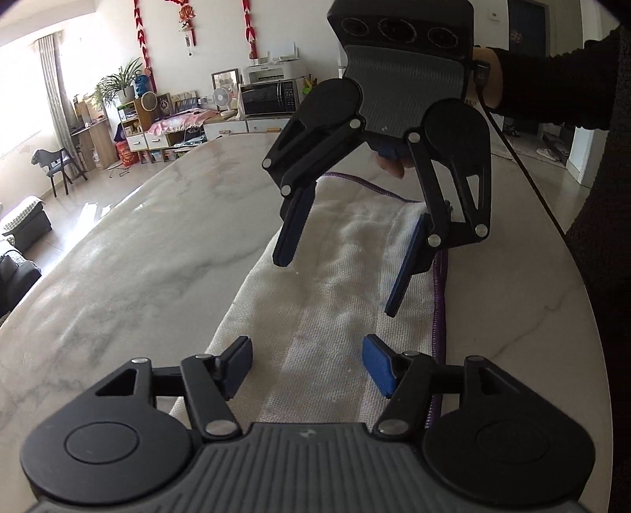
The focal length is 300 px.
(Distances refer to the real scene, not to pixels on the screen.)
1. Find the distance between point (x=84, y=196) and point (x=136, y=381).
In the real scene, point (x=84, y=196) and point (x=136, y=381) are separated by 368.3 cm, point to point.
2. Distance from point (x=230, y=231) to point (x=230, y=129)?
A string stretched from point (x=230, y=129) to point (x=230, y=231) would measure 229.5 cm.
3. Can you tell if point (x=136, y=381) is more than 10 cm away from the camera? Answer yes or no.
no
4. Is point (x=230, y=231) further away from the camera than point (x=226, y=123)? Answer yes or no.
no
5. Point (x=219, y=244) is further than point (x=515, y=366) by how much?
Point (x=219, y=244) sits deeper in the scene than point (x=515, y=366), by 10.4 cm.
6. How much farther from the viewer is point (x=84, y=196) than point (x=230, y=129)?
The depth of point (x=84, y=196) exceeds that of point (x=230, y=129) by 44.1 cm.
